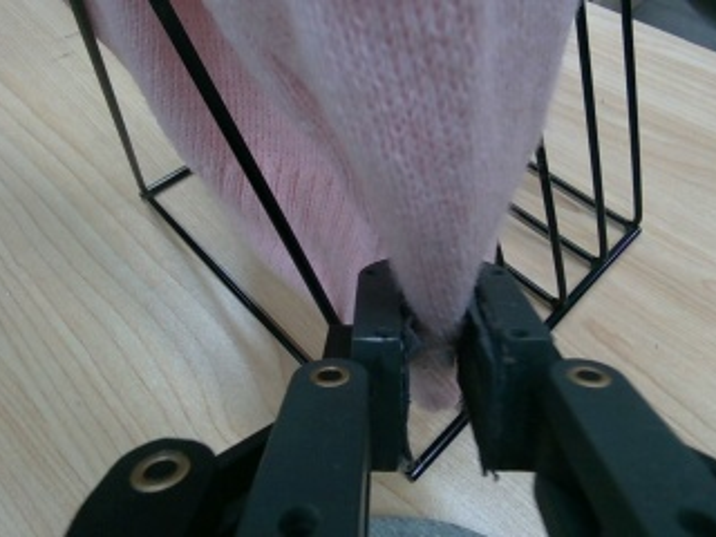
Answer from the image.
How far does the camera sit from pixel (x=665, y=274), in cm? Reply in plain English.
From where the picture was taken, pixel (x=665, y=274) is about 21.3 centimetres away.
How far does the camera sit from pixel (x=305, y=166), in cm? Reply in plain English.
From where the picture was taken, pixel (x=305, y=166) is about 13.8 centimetres away.
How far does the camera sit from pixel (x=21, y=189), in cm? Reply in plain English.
From where the picture was taken, pixel (x=21, y=189) is about 26.4 centimetres away.
